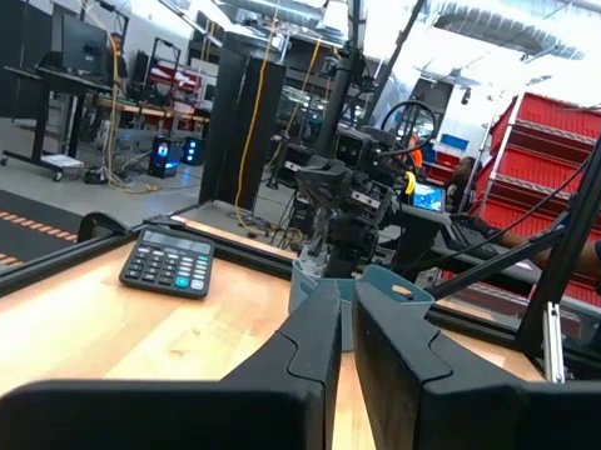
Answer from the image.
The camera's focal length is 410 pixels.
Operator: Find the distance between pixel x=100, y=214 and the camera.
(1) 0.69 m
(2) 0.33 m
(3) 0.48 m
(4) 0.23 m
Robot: 1
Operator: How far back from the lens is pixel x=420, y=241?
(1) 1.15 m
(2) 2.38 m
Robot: 1
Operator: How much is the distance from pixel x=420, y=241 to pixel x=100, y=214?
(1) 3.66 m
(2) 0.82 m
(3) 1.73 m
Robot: 2
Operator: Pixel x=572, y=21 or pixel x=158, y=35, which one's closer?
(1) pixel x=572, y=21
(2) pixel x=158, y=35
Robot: 1
